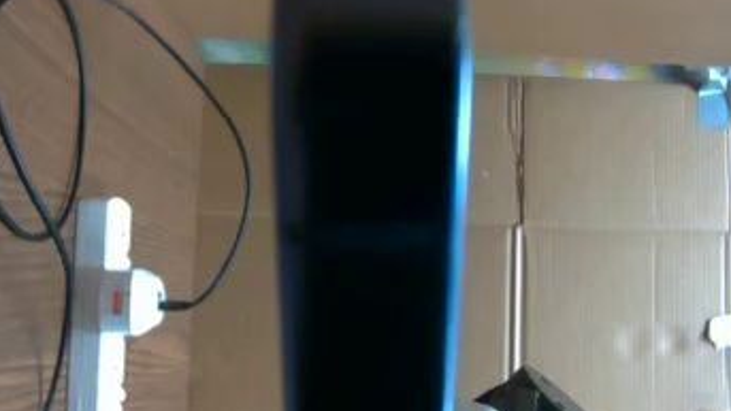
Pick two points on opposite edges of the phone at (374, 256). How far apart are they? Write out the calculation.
True size ≈ 1.4 cm
Endpoints: (280, 256), (461, 256)
Size in pixels = 461 − 280 = 181 px
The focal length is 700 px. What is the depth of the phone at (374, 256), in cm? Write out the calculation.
Distance = focal length × true size / size in pixels = 700 × 1.4 / 181 = 5.4 cm
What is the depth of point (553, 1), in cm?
77.0
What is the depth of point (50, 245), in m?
0.488
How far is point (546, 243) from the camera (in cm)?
95.2
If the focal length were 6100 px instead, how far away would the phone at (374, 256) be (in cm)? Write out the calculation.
Distance = focal length × true size / size in pixels = 6100 × 1.4 / 181 = 47.2 cm
